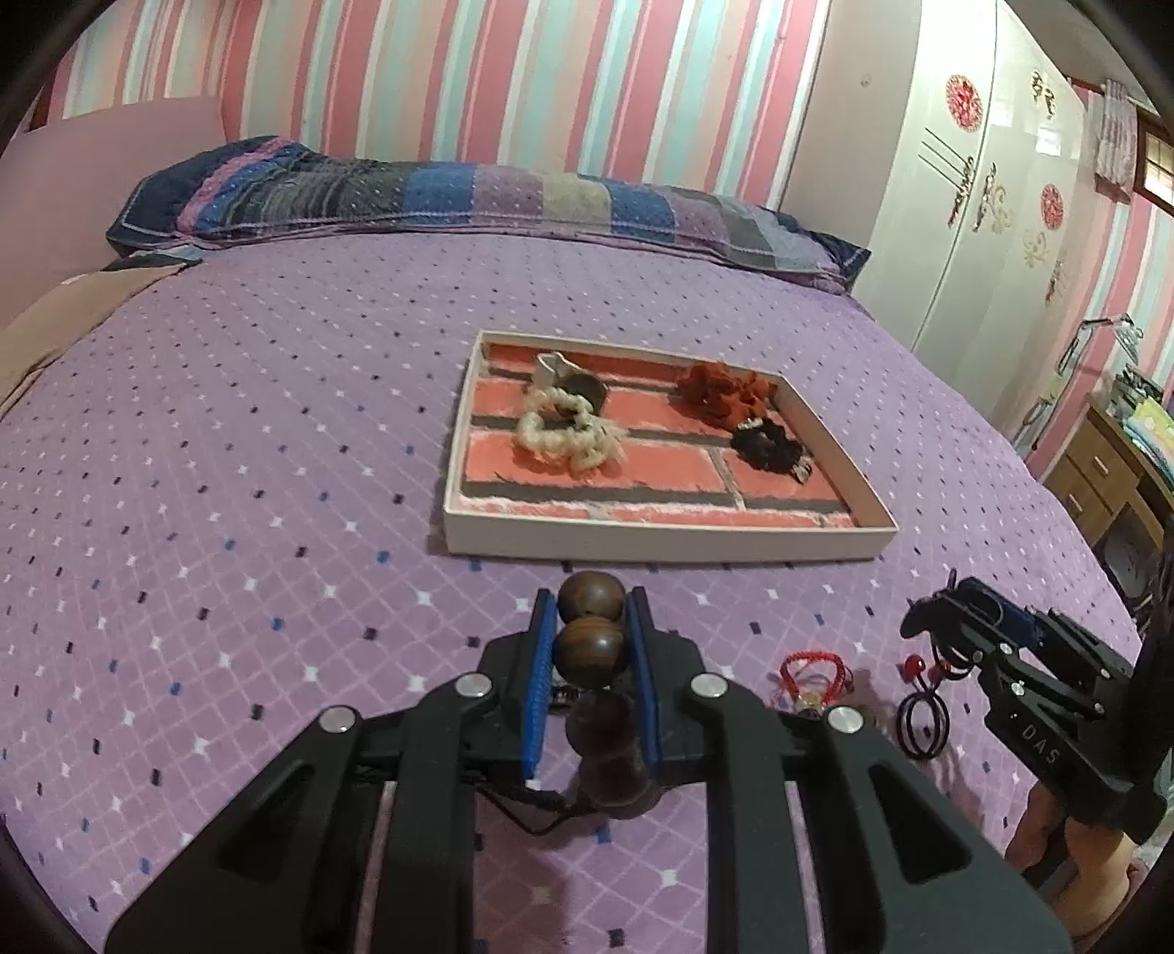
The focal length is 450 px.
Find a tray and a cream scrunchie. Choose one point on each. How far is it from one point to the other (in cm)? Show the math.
Tray: pixel (682, 498), depth: about 32.7 cm
Cream scrunchie: pixel (588, 445), depth: about 31.7 cm
Gap in the image plane: about 7.9 cm
Depth gap = 32.7 - 31.7 = 1.0 cm
Straight-line distance = sqrt(gap in the image plane^2 + depth gap^2) = sqrt(7.9^2 + 1.0^2) = 8.0 cm
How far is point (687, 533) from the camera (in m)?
0.257
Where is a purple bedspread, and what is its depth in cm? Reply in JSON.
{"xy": [226, 558], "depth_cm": 20.5}
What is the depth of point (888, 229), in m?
1.010
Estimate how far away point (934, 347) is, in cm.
130.1
